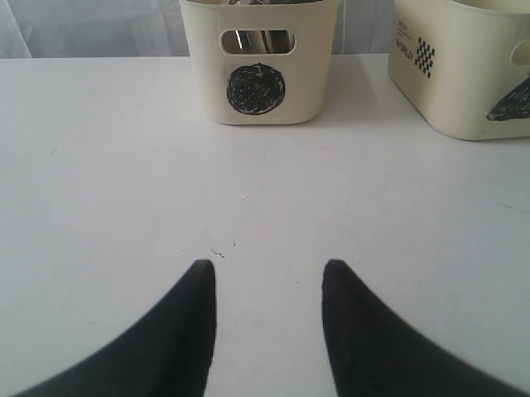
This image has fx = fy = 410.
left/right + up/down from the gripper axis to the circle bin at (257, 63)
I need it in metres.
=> 0.01 m left and 0.04 m up
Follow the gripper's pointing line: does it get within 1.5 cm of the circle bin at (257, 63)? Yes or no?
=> no
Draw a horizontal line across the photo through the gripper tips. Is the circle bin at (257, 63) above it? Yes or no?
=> yes
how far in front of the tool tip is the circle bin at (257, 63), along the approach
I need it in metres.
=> about 0.36 m
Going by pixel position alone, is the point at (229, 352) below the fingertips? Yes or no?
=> yes
